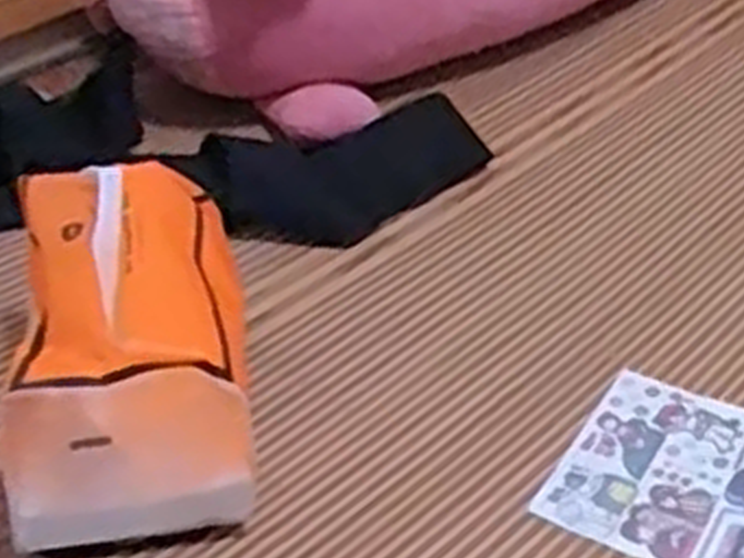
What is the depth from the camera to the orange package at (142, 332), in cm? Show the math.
Edges: (125, 163), (125, 543)
True size parallel to the image plane ≈ 15.4 cm
Size in pixels = 543 - 163 = 380 px
Focal length ≈ 1220 px
Depth = focal length * true size / size in pixels = 1220 * 15.4 / 380 = 49.4 cm
